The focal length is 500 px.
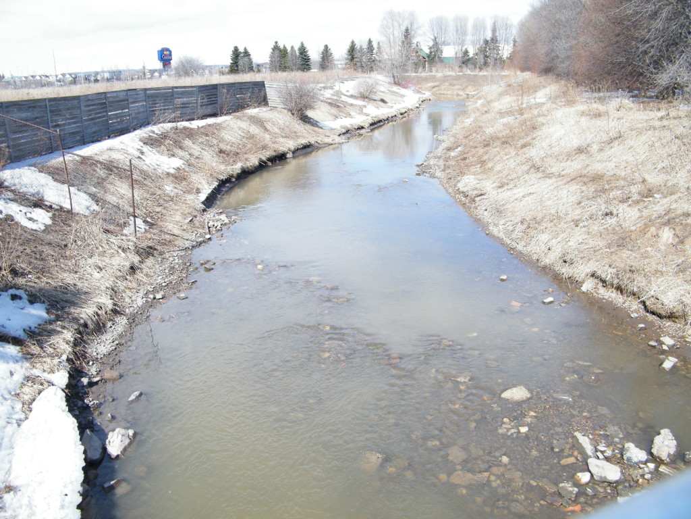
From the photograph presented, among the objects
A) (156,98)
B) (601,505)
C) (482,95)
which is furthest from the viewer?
(482,95)

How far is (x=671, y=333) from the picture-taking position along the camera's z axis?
744 cm

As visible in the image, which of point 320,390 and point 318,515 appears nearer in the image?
point 318,515

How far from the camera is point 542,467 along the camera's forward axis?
16.9ft

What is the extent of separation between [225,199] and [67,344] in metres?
9.62

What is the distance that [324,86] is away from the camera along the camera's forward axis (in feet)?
133

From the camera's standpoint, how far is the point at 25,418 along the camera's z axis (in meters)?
5.55

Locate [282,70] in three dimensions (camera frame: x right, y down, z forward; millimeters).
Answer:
(-7805, -23333, 62188)

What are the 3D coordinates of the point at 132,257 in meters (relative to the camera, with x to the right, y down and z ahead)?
(-4.27, -0.03, 10.07)

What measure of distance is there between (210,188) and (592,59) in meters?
16.7

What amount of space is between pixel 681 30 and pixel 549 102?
672 centimetres

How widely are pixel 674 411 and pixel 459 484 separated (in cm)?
287

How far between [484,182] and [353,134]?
53.9 feet

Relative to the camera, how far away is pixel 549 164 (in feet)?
46.5

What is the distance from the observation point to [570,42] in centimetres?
2792

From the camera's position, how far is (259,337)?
773 cm

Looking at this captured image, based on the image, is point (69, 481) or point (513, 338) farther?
point (513, 338)

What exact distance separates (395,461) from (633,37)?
1923 centimetres

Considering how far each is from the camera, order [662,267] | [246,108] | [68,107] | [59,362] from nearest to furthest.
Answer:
[59,362], [662,267], [68,107], [246,108]

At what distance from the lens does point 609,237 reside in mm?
9641

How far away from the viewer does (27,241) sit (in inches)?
352

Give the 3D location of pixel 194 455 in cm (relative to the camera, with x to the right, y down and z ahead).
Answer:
(-166, 215, 550)
